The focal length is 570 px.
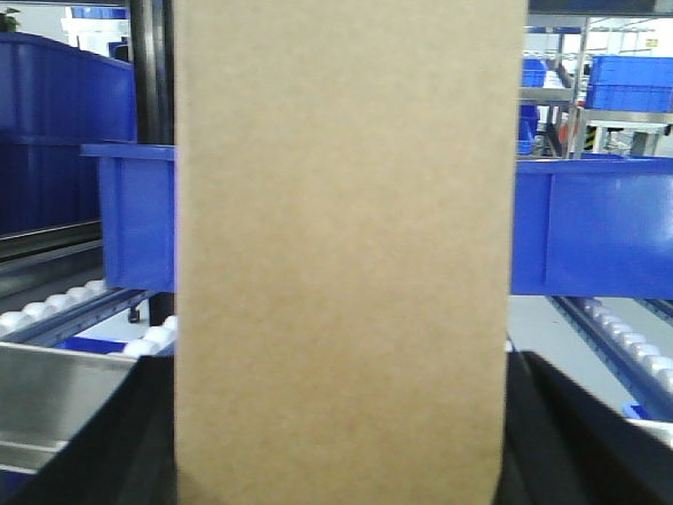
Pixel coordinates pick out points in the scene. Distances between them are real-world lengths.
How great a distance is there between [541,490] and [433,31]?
0.062m

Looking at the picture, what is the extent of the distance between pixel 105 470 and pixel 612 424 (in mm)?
69

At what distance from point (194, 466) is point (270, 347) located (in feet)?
0.069

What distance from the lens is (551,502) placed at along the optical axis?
0.239ft

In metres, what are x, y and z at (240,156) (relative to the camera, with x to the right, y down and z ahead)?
(-0.013, -0.013, 0.077)

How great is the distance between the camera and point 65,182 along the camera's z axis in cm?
94.1

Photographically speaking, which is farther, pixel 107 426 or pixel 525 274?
pixel 525 274

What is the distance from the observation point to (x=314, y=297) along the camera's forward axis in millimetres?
80

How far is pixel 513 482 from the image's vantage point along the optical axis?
0.263ft

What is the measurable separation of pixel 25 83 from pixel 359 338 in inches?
36.67

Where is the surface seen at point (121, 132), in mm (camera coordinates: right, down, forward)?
(-419, -235, 1100)

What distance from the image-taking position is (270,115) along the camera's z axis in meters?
0.076

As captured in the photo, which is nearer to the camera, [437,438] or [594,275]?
[437,438]

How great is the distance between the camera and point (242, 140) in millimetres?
77

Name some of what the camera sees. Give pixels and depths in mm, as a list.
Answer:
- cardboard box (341, 243): 79 mm

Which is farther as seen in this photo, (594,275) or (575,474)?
(594,275)

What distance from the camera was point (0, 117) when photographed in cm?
85.0

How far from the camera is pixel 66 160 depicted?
939mm
